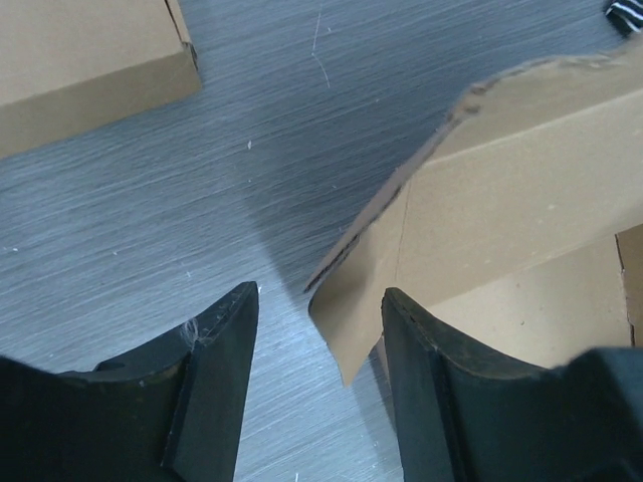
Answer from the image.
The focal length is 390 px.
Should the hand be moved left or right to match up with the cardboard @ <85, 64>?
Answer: Left.
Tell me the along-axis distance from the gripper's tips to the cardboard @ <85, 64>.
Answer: About 136 mm.
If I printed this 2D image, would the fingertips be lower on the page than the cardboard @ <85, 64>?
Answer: Yes.
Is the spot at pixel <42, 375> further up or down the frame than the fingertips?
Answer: Down.
